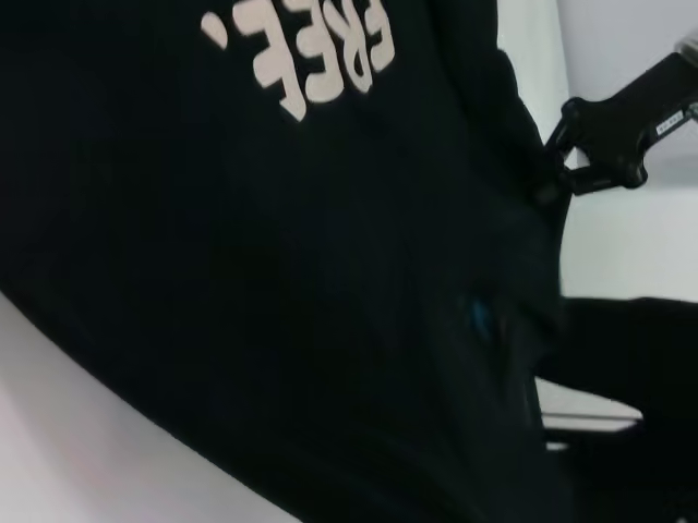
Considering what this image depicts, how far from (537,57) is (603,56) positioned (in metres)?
0.167

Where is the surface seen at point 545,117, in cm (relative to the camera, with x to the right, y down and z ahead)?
(22.0, -16.0, 72.1)

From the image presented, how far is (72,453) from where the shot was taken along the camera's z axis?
0.616ft

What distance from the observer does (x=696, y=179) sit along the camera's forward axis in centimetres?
77.6

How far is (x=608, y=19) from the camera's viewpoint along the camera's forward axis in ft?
2.630

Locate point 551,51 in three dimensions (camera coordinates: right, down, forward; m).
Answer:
(0.241, -0.246, 0.769)

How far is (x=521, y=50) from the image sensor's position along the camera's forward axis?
2.143 feet

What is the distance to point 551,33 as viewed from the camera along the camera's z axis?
778 mm

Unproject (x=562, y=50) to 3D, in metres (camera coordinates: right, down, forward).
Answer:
(0.271, -0.265, 0.824)

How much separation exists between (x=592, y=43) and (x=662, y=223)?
237 millimetres

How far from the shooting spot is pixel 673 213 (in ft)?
2.632

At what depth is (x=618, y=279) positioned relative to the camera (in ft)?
2.808

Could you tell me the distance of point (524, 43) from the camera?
2.163ft

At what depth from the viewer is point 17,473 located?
17.3cm
